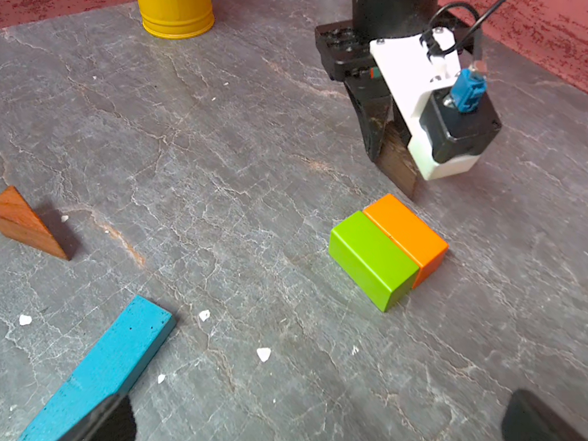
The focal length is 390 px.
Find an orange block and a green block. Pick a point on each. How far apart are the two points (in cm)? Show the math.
Orange block: at (420, 242), depth ≈ 27.5 cm
Green block: at (374, 261), depth ≈ 26.4 cm
Gap in the image plane ≈ 3.6 cm
Depth gap = 27.5 - 26.4 = 1.1 cm
Straight-line distance = √(gap in the image plane² + depth gap²) = √(3.6² + 1.1²) = 3.8 cm
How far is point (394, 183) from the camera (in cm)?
34.4
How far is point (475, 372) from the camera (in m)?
0.250
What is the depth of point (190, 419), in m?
0.223
